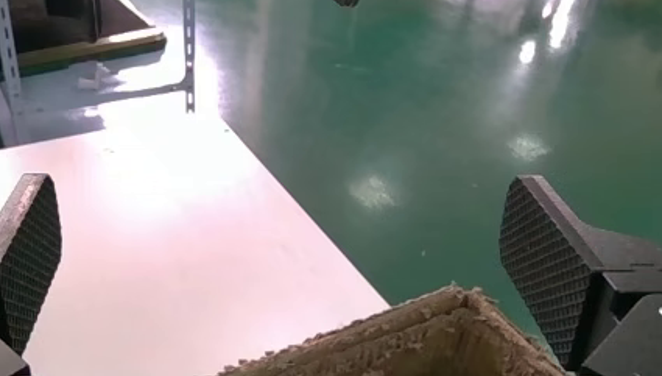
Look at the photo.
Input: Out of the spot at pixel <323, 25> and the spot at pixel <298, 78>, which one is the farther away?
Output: The spot at pixel <323, 25>.
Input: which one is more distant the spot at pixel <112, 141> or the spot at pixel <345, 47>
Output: The spot at pixel <345, 47>.
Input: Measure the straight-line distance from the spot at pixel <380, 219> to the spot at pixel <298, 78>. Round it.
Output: Approximately 89 cm.
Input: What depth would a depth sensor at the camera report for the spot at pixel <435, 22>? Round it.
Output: Approximately 334 cm.
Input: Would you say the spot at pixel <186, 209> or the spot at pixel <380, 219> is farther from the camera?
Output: The spot at pixel <380, 219>.
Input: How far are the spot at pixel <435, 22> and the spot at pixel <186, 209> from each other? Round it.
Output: Approximately 261 cm.
